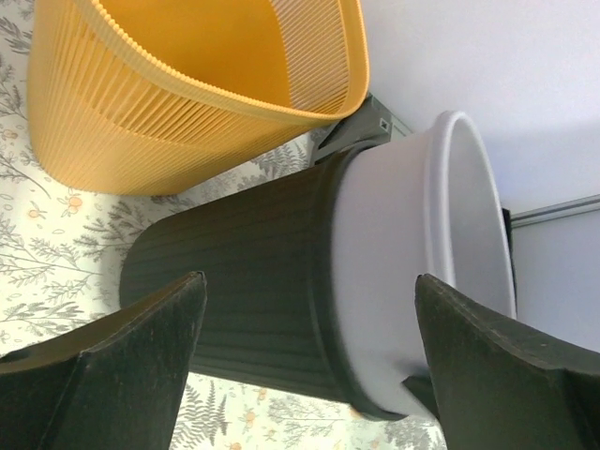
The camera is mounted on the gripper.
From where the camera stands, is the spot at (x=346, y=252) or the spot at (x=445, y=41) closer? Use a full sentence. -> Measured from the camera, the closer of the spot at (x=346, y=252) and the spot at (x=445, y=41) is the spot at (x=346, y=252).
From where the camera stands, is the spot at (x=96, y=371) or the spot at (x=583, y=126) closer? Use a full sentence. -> Measured from the camera, the closer of the spot at (x=96, y=371) and the spot at (x=583, y=126) is the spot at (x=96, y=371).
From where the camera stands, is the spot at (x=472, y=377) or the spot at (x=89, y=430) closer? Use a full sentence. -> Measured from the camera, the closer of the spot at (x=472, y=377) and the spot at (x=89, y=430) is the spot at (x=89, y=430).
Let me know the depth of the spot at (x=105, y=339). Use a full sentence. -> The distance between the lens and the spot at (x=105, y=339) is 3.4 inches.
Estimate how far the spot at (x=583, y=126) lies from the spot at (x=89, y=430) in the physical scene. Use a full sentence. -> Between the spot at (x=89, y=430) and the spot at (x=583, y=126), the distance is 33.9 inches.
